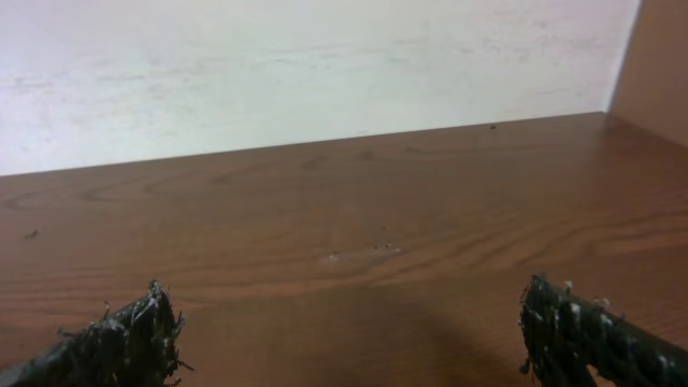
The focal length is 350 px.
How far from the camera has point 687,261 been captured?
31.0cm

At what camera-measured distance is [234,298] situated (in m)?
0.318

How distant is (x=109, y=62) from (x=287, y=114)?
27.1cm

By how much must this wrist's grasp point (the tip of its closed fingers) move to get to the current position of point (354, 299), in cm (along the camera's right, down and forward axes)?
(1.2, 5.9, 21.0)

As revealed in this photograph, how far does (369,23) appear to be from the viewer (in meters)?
0.522

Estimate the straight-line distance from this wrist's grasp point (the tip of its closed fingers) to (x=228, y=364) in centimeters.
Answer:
21.1

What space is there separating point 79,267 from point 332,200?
290 mm

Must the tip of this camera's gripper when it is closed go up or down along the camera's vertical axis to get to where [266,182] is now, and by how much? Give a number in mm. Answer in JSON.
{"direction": "up", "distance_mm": 49}

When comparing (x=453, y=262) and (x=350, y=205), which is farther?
(x=350, y=205)

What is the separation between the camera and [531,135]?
1.842 ft

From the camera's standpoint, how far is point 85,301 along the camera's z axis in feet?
1.079

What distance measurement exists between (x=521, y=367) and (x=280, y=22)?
0.505m

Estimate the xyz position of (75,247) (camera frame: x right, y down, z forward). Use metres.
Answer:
(-0.308, 0.065, 0.401)

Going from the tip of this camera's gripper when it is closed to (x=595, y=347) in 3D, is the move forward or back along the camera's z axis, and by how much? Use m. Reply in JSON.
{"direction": "back", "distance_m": 0.026}

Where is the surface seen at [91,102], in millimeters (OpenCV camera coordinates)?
(-388, -139, 538)

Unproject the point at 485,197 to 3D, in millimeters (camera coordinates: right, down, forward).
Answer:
(175, 6, 422)

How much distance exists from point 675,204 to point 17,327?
0.668 m

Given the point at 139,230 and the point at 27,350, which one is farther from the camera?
the point at 139,230

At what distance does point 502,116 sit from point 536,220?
30.4cm

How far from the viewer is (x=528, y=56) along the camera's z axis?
56.9 centimetres

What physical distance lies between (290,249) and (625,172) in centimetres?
43.3

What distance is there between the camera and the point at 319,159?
0.544 meters

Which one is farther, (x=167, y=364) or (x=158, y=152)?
(x=158, y=152)

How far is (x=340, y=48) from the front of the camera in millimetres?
536

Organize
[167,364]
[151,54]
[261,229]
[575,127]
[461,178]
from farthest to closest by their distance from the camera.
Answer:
[575,127] → [151,54] → [461,178] → [261,229] → [167,364]

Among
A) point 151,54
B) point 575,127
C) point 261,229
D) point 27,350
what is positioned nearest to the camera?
point 27,350

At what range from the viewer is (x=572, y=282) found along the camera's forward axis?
0.301 m
